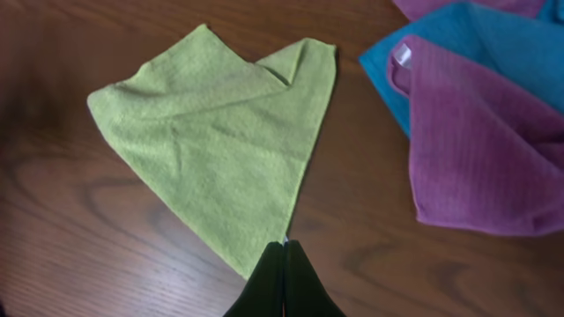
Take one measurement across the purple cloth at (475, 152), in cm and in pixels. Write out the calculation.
Actual size ~ 17.6 cm
Endpoints: (475, 63), (475, 230)
Apparent size = 230 - 63 = 167 px
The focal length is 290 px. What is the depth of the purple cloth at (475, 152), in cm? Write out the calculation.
Depth = focal length * actual size / apparent size = 290 * 17.6 / 167 = 30.6 cm
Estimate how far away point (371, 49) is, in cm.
34.3
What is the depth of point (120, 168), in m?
0.352
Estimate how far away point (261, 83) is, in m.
0.351
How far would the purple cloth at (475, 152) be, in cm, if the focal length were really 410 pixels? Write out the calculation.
Depth = focal length * actual size / apparent size = 410 * 17.6 / 167 = 43.2 cm
